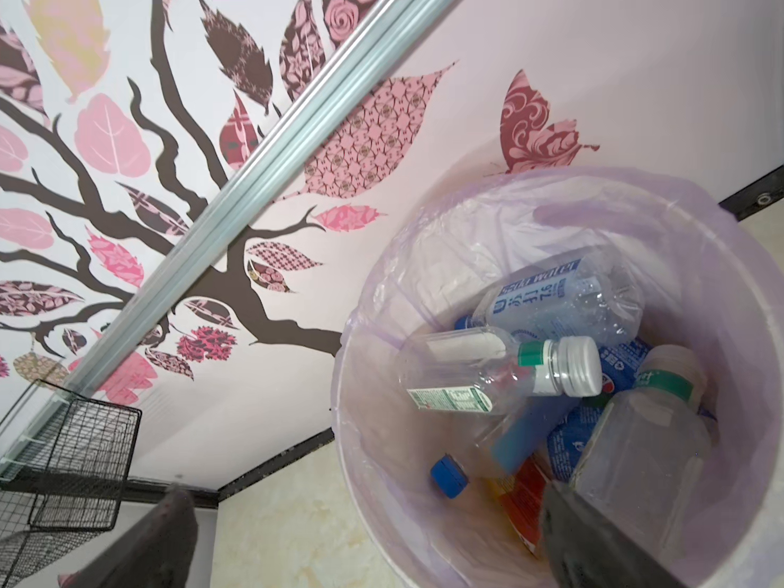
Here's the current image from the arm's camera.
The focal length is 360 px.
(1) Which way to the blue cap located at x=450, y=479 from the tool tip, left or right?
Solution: Right
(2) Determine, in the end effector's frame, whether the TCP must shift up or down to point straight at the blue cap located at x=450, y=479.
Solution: Down
